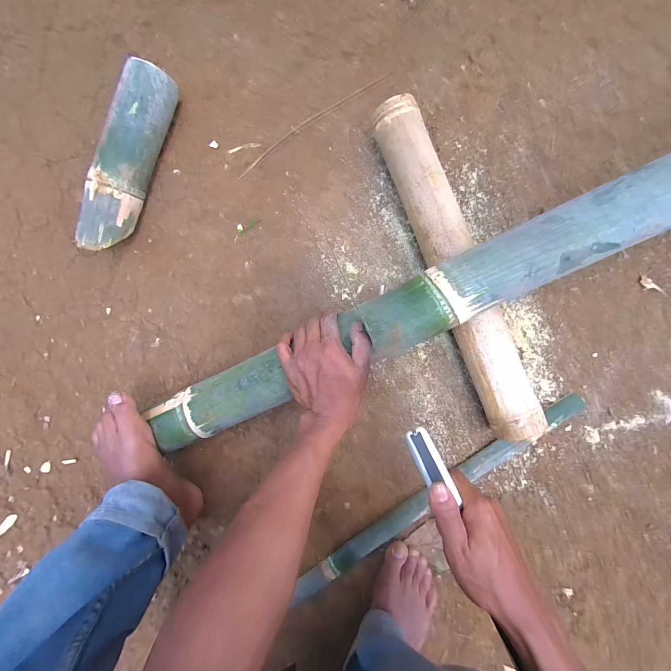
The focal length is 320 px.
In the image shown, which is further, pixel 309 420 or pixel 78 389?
pixel 78 389

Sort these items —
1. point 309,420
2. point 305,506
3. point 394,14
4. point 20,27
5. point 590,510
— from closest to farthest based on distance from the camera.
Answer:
point 305,506
point 309,420
point 590,510
point 394,14
point 20,27

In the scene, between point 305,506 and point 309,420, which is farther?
point 309,420

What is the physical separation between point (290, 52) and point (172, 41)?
0.710 ft

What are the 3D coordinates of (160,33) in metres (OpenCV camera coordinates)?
(-0.307, -0.530, 0.556)

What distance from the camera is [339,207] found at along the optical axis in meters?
0.510

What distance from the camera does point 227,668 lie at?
0.654 ft

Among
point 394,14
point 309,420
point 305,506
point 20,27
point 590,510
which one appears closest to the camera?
point 305,506

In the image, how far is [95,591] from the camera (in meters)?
0.295

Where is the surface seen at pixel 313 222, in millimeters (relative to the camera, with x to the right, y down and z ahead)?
(-36, -183, 513)

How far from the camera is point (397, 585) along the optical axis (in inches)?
18.10

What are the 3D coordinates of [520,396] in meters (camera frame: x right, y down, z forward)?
(0.244, 0.081, 0.419)

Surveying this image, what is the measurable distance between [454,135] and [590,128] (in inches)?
7.80

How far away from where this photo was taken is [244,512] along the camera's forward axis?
0.273 m

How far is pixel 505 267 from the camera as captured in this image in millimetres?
345

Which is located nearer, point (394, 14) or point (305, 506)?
point (305, 506)

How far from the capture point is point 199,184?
0.536m

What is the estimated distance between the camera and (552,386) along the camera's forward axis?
47.2 centimetres

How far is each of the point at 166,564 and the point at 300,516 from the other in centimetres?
22.0

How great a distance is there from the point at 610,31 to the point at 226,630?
86.4 cm

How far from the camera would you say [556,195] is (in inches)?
18.73

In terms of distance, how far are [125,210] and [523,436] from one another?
672mm

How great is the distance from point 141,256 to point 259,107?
0.322m
